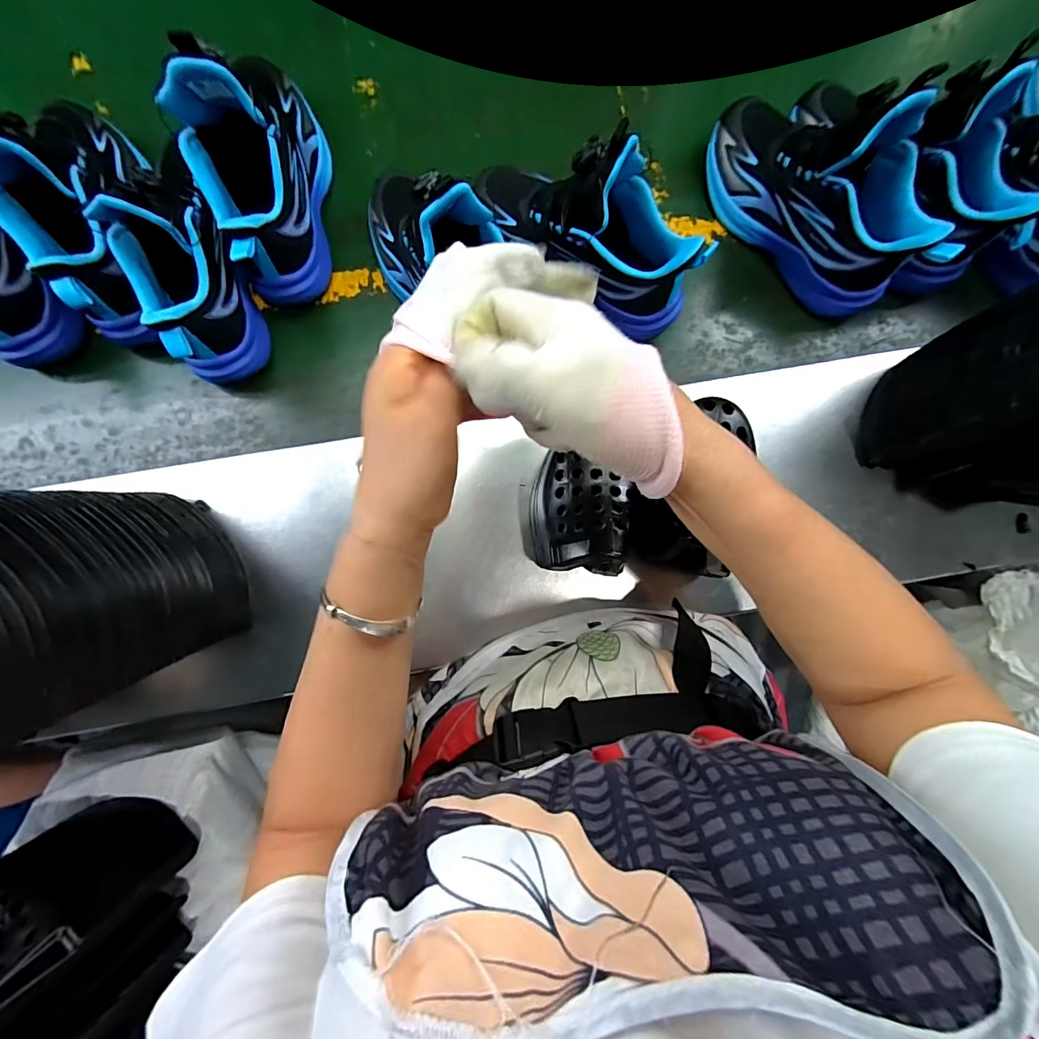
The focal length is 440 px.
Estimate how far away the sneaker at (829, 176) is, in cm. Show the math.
Opposite edges: (829, 85), (829, 319)
True span across the view ≈ 22.8 cm
Span in pixels = 319 - 85 = 234 px
Distance = focal length · true span / span in pixels = 440 · 22.8 / 234 = 42.9 cm
